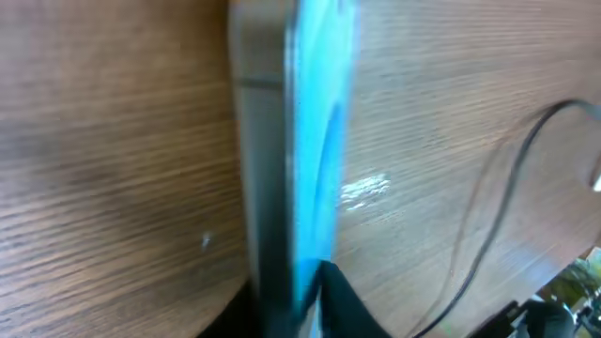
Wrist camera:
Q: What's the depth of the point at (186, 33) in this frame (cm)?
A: 7.5
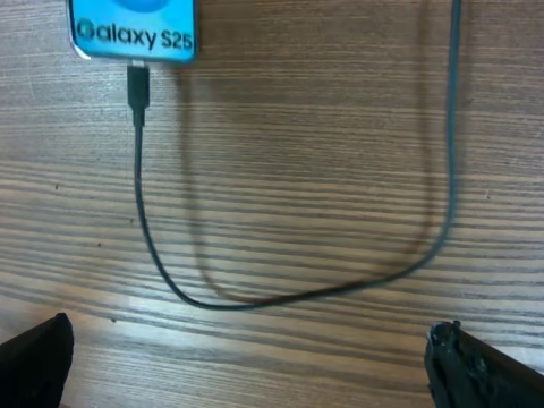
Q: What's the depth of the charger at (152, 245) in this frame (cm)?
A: 25.7
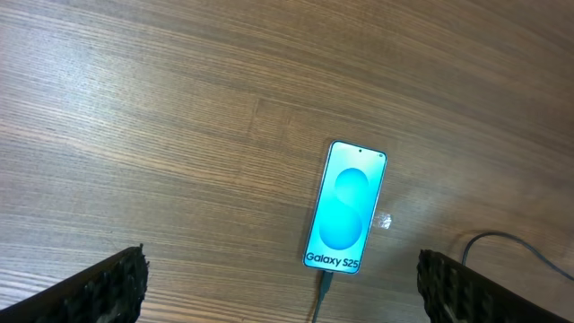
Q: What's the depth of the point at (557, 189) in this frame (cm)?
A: 40.4
